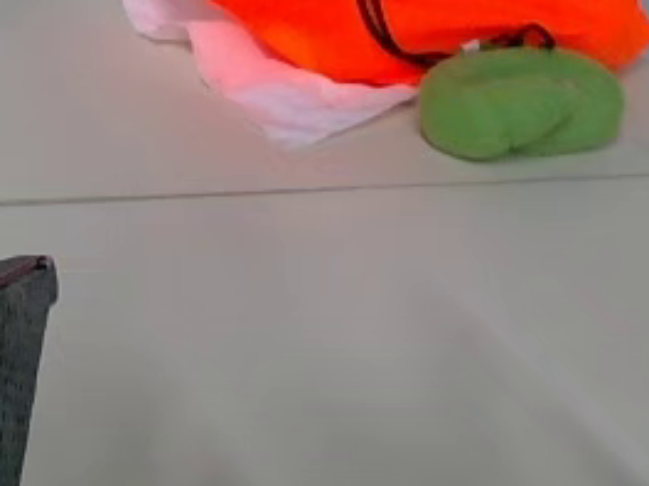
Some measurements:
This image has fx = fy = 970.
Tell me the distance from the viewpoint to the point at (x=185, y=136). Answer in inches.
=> 12.0 in.
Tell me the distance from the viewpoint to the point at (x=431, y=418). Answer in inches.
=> 8.0 in.
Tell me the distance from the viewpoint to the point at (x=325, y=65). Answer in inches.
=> 13.8 in.
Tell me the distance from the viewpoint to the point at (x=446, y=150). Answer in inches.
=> 12.7 in.
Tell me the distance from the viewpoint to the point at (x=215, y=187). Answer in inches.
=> 11.0 in.
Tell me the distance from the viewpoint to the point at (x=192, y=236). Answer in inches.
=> 10.0 in.
